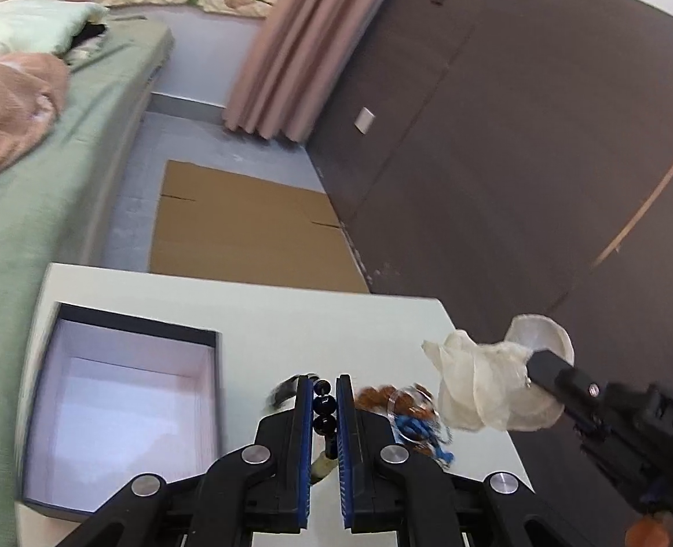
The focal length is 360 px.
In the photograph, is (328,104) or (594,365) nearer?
(594,365)

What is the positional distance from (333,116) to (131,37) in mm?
1004

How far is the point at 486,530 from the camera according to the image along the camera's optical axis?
59mm

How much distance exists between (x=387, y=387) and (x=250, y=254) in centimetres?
83.0

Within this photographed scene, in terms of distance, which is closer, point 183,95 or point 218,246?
point 218,246

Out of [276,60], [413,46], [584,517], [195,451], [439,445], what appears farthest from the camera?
[276,60]

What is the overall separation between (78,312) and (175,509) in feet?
0.520

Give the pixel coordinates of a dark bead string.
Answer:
(323, 404)

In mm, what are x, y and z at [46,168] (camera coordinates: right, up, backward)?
(-343, 134, -307)

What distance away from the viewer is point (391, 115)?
1201 mm

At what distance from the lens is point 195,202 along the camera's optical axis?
110.0 cm

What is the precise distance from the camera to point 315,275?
1116 mm

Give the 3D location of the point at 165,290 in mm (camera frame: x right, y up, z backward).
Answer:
(-144, -13, -276)

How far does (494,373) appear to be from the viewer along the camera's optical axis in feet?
0.530

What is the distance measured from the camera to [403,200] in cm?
110.1

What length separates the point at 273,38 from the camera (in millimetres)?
1231

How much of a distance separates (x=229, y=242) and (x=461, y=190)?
685 millimetres

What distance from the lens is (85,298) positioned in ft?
0.753
